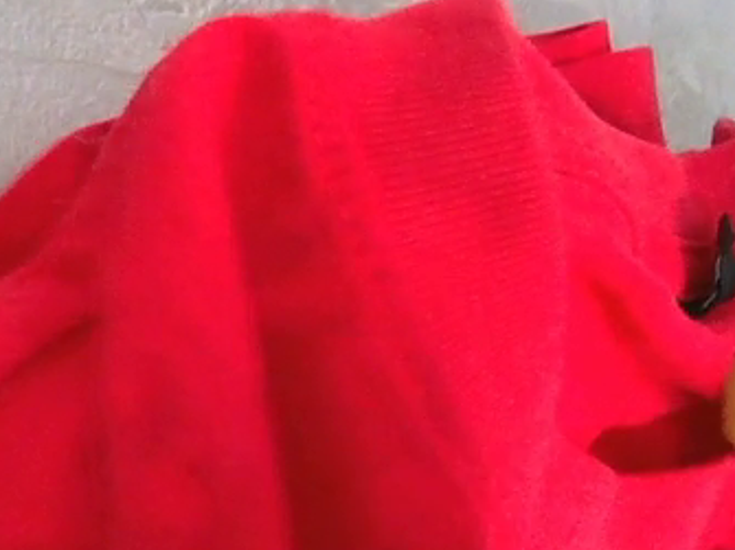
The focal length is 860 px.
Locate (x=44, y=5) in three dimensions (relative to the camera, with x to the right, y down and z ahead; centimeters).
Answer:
(-4.1, -3.4, 10.7)

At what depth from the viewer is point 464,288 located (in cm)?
9.5

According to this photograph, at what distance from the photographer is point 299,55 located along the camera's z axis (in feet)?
0.312

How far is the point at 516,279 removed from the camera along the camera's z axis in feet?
0.325

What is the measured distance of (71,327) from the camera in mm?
81

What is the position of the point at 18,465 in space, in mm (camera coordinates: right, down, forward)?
(-31, 17, 71)

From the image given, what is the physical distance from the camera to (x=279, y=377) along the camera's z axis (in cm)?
8.2

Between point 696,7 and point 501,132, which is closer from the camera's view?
point 501,132

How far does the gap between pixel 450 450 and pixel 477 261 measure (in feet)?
0.074

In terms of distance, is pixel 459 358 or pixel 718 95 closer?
pixel 459 358

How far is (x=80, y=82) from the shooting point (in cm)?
10.9

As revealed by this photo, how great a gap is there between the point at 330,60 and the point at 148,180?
0.026 m

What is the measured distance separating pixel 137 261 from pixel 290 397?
2.0 centimetres

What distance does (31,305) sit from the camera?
0.265ft

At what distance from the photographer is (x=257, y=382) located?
0.081 meters

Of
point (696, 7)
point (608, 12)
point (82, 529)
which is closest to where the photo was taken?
point (82, 529)

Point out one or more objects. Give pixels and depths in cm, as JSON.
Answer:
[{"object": "t-shirt", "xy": [306, 360], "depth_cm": 8.3}, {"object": "black tag", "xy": [722, 272], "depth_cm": 17.9}]
